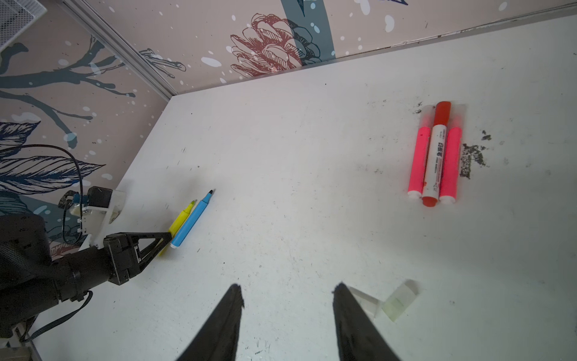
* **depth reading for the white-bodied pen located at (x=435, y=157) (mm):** 254
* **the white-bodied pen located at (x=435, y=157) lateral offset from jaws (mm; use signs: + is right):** 188
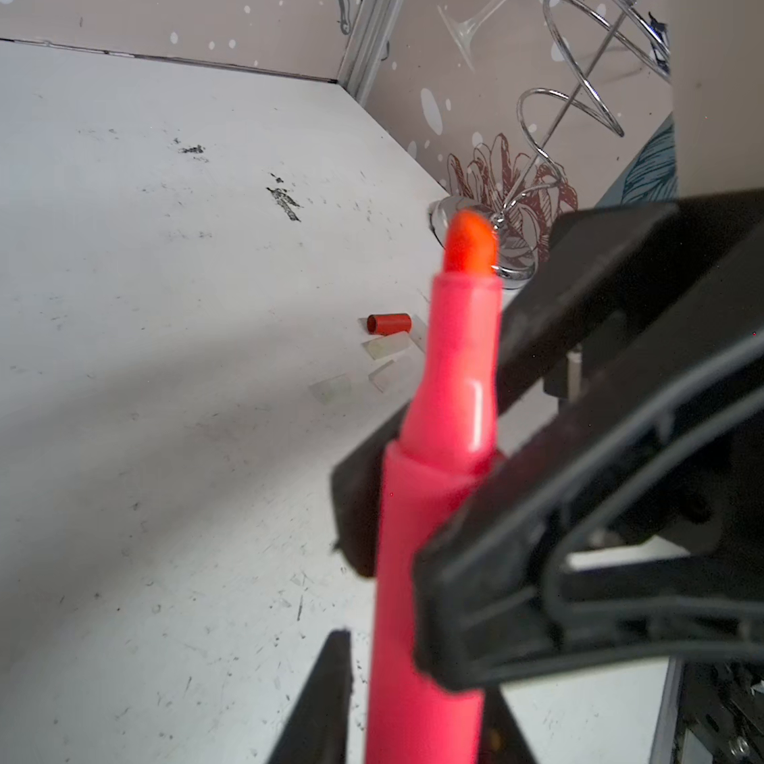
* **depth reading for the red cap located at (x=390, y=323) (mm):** 390
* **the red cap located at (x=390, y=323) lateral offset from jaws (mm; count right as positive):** -1
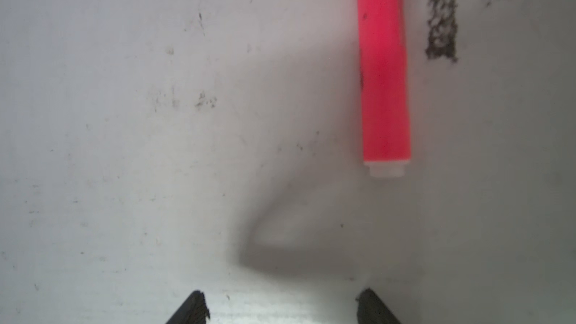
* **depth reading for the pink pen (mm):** 80
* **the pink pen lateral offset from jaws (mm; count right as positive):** 34
